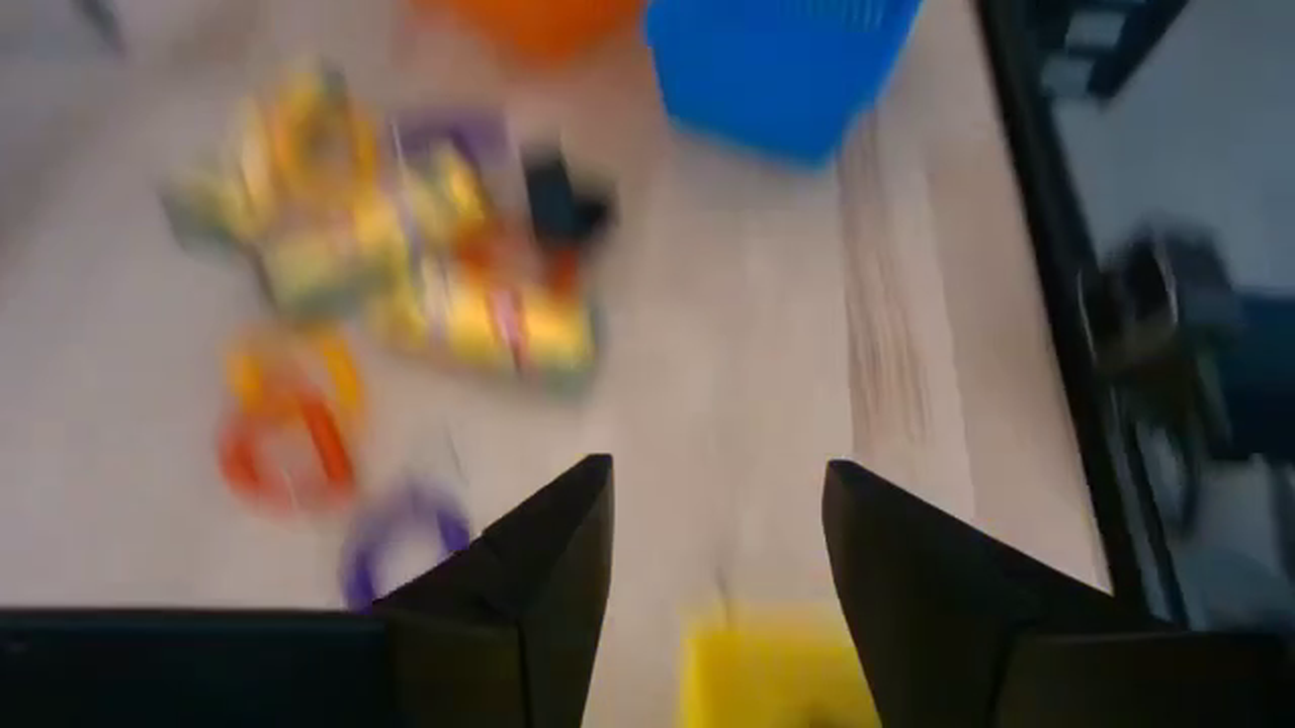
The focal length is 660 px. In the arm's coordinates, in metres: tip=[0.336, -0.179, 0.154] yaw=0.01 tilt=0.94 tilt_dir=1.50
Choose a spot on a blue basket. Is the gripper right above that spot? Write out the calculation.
Blue basket: at (775, 67)
Spot straight below the gripper: (637, 648)
Gap right in the picture ≈ 0.050 m
Gap up in the picture ≈ 0.227 m
Picture right, in the arm's axes = (cos(yaw), sin(yaw)) = (cos(0.01), sin(0.01)) = (1.000, 0.010)
Picture up, in the arm's axes = (-sin(yaw), cos(yaw)) = (-0.010, 1.000)
Move = gap right * picture right + gap up * picture up = 0.050 * (1.000, 0.010) + 0.227 * (-0.010, 1.000) = (0.048, 0.228) m
New position = tip + move = (0.336, -0.179) + (0.048, 0.228) = (0.384, 0.049) m
Distance to move = sqrt(0.048^2 + 0.228^2) = 0.233 m
Lined up (within 0.02 m)? 0.233 >= 0.02, so no
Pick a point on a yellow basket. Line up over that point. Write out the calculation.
Yellow basket: at (771, 664)
Spot straight below the gripper: (637, 648)
Gap right in the picture ≈ 0.045 m
Gap up in the picture ≈ -0.005 m
Picture right, in the arm's axes = (cos(yaw), sin(yaw)) = (cos(0.01), sin(0.01)) = (1.000, 0.010)
Picture up, in the arm's axes = (-sin(yaw), cos(yaw)) = (-0.010, 1.000)
Move = gap right * picture right + gap up * picture up = 0.045 * (1.000, 0.010) + (-0.005) * (-0.010, 1.000) = (0.045, -0.005) m
New position = tip + move = (0.336, -0.179) + (0.045, -0.005) = (0.381, -0.184) m
Distance to move = sqrt(0.045^2 + (-0.005)^2) = 0.045 m
Lined up before moving (within 0.02 m)? 0.045 >= 0.02, so no
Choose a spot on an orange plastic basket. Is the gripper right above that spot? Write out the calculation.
Orange plastic basket: at (541, 31)
Spot straight below the gripper: (637, 648)
Gap right in the picture ≈ -0.061 m
Gap up in the picture ≈ 0.302 m
Picture right, in the arm's axes = (cos(yaw), sin(yaw)) = (cos(0.01), sin(0.01)) = (1.000, 0.010)
Picture up, in the arm's axes = (-sin(yaw), cos(yaw)) = (-0.010, 1.000)
Move = gap right * picture right + gap up * picture up = -0.061 * (1.000, 0.010) + 0.302 * (-0.010, 1.000) = (-0.064, 0.301) m
New position = tip + move = (0.336, -0.179) + (-0.064, 0.301) = (0.272, 0.122) m
Distance to move = sqrt((-0.064)^2 + 0.301^2) = 0.308 m
Lined up (within 0.02 m)? 0.308 >= 0.02, so no
